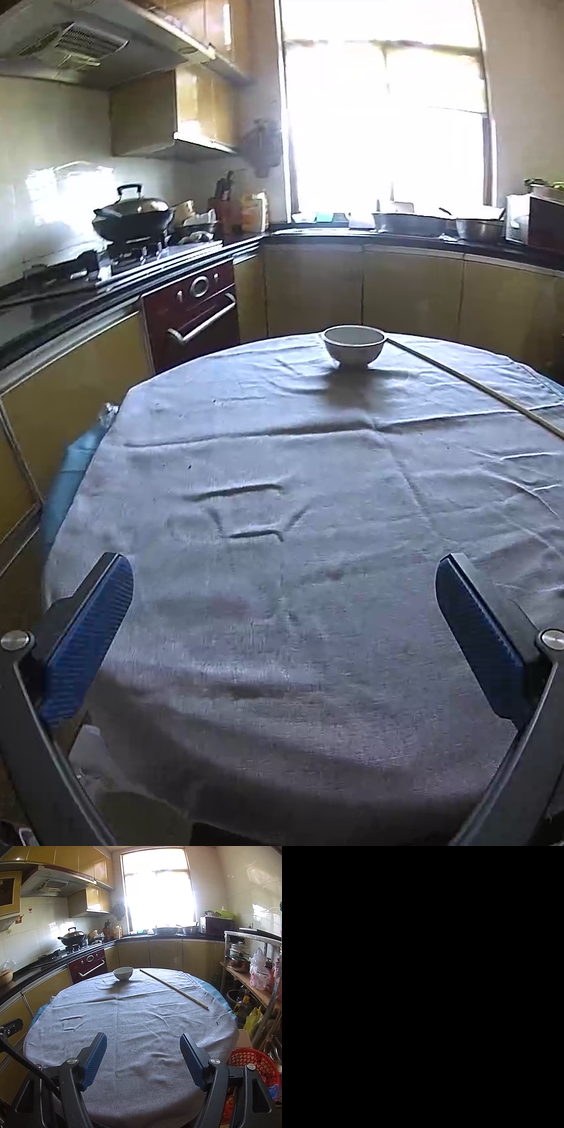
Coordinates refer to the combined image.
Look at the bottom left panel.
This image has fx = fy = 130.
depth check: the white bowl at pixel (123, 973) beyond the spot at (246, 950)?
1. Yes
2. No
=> 2.
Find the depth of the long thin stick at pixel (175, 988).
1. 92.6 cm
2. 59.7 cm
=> 2.
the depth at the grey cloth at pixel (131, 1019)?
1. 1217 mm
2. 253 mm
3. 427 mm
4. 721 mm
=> 3.
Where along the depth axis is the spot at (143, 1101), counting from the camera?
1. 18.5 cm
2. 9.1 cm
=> 1.
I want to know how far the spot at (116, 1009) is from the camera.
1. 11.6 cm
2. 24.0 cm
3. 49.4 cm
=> 3.
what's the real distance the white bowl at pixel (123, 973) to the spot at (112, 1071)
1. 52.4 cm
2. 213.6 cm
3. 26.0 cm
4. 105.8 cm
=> 1.
